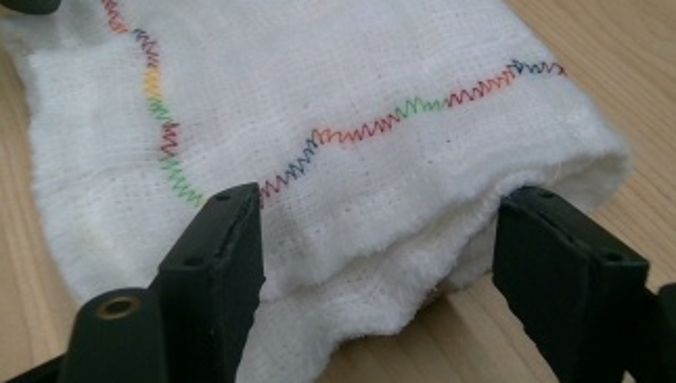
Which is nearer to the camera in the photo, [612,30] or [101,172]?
[101,172]

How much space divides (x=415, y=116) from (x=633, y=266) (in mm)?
62

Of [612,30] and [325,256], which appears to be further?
[612,30]

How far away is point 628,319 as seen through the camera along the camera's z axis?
67mm

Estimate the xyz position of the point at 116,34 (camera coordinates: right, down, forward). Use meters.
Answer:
(-0.058, -0.041, 0.117)

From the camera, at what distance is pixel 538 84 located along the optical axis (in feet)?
0.327

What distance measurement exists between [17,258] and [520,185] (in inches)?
5.13

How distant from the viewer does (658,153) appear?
0.476 ft

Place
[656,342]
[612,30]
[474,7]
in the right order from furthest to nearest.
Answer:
[612,30]
[474,7]
[656,342]

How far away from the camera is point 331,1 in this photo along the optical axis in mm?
120

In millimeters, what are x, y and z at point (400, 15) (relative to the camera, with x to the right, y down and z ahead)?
(17, -48, 123)

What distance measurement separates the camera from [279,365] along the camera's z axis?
0.088 metres

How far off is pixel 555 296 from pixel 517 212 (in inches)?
0.66

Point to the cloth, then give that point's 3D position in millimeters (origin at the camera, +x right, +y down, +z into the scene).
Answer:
(338, 78), at (0, -29, 118)

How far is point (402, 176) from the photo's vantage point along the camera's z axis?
110mm

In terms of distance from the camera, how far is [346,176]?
11.1 centimetres

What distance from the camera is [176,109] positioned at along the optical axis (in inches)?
3.89
